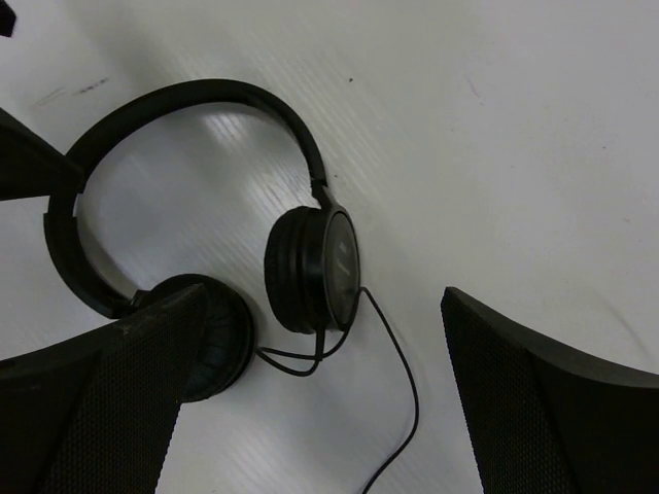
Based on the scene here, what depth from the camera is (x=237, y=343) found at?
21.2cm

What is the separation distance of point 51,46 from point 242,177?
14.5 cm

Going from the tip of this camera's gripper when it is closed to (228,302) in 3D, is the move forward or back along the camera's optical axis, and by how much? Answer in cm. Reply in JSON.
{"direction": "forward", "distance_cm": 6.8}

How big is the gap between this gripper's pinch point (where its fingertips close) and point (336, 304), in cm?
4.9

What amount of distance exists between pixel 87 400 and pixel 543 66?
0.955 feet

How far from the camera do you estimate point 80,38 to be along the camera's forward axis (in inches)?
9.86

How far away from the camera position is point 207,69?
25.1 cm

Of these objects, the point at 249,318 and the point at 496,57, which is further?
the point at 496,57

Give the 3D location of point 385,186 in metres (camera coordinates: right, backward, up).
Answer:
(0.029, -0.253, 0.036)

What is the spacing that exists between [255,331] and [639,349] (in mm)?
244

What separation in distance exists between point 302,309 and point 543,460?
13.1cm

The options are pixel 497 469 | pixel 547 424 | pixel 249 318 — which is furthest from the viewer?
pixel 249 318

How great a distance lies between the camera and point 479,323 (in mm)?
110

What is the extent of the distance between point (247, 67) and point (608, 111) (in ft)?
0.76

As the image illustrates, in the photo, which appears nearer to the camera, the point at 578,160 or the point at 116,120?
the point at 116,120

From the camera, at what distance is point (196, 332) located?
141 millimetres

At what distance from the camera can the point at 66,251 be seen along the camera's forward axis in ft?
0.77

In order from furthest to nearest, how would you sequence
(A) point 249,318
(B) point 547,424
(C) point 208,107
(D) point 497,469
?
1. (C) point 208,107
2. (A) point 249,318
3. (D) point 497,469
4. (B) point 547,424

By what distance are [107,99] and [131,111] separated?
0.03 m

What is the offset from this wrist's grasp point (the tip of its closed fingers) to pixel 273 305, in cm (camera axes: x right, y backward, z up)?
(-2.6, -4.7, -1.0)

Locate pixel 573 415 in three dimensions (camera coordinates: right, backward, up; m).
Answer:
(0.039, -0.067, -0.029)

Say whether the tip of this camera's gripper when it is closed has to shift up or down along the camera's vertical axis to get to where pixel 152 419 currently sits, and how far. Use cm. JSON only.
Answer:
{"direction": "down", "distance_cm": 2.8}

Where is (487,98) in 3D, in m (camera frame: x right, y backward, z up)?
(0.094, -0.255, 0.093)

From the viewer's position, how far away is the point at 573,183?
25.5cm

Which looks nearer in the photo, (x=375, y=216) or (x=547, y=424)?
(x=547, y=424)

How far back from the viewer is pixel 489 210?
25.4 cm

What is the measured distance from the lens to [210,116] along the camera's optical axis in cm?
25.1
